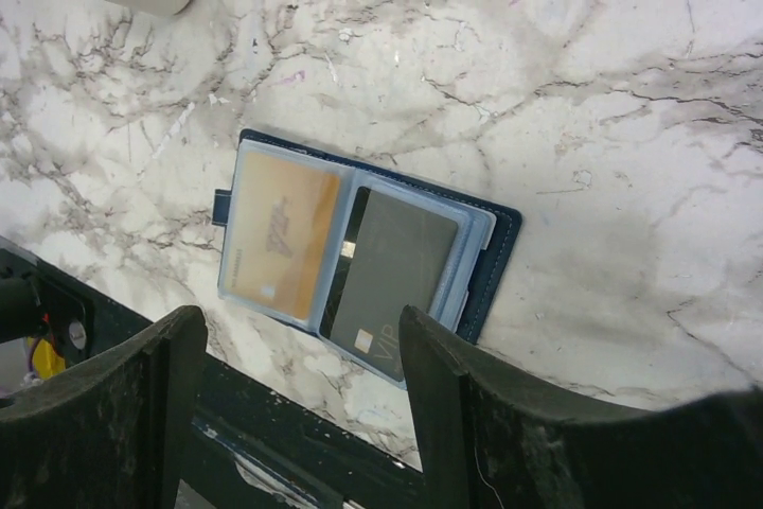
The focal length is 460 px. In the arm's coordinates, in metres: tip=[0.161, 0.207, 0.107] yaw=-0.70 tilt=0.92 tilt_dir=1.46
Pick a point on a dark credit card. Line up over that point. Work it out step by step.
Dark credit card: pixel (398, 235)
Going straight down, the gripper lands at: (410, 275)
Offset right in the picture ~ -0.006 m
Offset up in the picture ~ 0.018 m
Picture right, in the arm's axes = (cos(yaw), sin(yaw)) = (cos(-0.70), sin(-0.70)) = (0.765, -0.644)
Picture up, in the arm's axes = (-sin(yaw), cos(yaw)) = (0.644, 0.765)
Move = offset right * picture right + offset up * picture up = -0.006 * (0.765, -0.644) + 0.018 * (0.644, 0.765) = (0.007, 0.018) m
New position = tip + move = (0.161, 0.207) + (0.007, 0.018) = (0.168, 0.225) m
Distance to move = sqrt(0.007**2 + 0.018**2) = 0.019 m
Lined up to begin with (within 0.02 m)? 0.019 < 0.02, so yes
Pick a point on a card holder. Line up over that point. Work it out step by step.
Card holder: pixel (302, 186)
Going straight down, the gripper lands at: (410, 275)
Offset right in the picture ~ -0.057 m
Offset up in the picture ~ 0.042 m
Picture right, in the arm's axes = (cos(yaw), sin(yaw)) = (cos(-0.70), sin(-0.70)) = (0.765, -0.644)
Picture up, in the arm's axes = (-sin(yaw), cos(yaw)) = (0.644, 0.765)
Move = offset right * picture right + offset up * picture up = -0.057 * (0.765, -0.644) + 0.042 * (0.644, 0.765) = (-0.017, 0.069) m
New position = tip + move = (0.161, 0.207) + (-0.017, 0.069) = (0.144, 0.276) m
Distance to move = sqrt((-0.017)**2 + 0.069**2) = 0.071 m
Lined up to begin with (within 0.02 m)? 0.071 >= 0.02, so no
